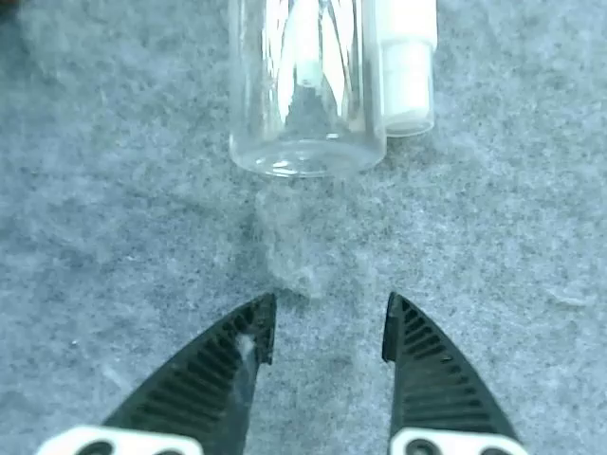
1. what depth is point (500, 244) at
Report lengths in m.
The depth is 0.145 metres.
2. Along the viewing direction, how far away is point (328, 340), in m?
Maybe 0.132 metres.
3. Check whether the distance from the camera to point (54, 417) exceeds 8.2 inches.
no
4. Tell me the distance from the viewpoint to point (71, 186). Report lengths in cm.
12.3 centimetres, roughly.
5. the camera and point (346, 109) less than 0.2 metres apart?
yes
